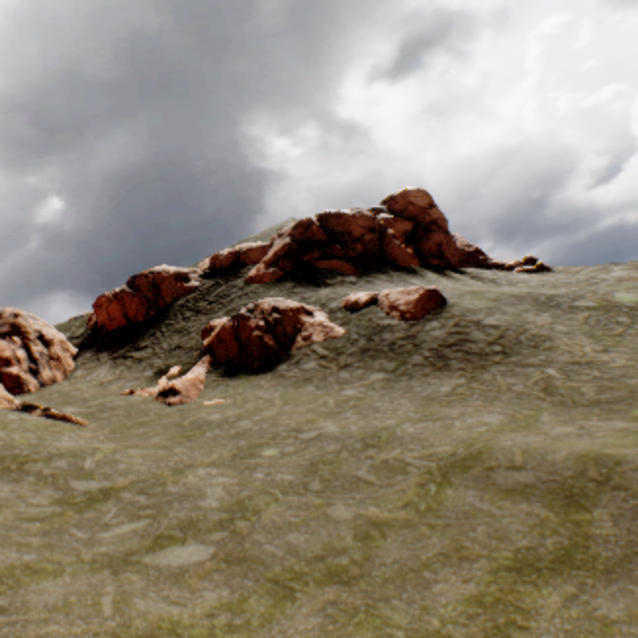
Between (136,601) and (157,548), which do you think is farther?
(157,548)

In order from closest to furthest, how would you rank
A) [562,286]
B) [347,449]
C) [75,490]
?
[75,490]
[347,449]
[562,286]

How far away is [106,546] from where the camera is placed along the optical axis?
1418 centimetres

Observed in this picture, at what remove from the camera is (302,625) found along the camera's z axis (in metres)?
12.0

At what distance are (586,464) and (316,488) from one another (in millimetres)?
6529

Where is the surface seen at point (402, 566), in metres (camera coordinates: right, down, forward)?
(1.46, 4.78, 13.89)

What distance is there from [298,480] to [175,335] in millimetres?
21874

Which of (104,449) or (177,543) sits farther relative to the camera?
(104,449)

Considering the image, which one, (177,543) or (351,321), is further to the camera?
(351,321)

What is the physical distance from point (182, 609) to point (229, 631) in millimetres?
1056

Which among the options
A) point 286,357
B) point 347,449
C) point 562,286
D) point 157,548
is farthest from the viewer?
point 562,286

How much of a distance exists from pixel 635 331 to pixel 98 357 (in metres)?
28.3

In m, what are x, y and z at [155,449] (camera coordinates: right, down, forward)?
(-5.64, 4.32, 21.41)

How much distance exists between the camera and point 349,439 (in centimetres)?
2102

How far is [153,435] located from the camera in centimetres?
2338

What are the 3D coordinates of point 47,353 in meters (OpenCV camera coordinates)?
(-16.39, 2.13, 36.22)

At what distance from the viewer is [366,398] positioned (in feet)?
83.8

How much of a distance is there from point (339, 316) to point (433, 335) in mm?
5561

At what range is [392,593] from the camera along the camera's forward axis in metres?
13.0

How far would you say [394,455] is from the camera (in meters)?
19.4

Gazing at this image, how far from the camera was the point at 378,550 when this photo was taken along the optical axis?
47.6 feet

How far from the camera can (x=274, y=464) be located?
64.3 feet

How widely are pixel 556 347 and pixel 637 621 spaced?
55.5ft
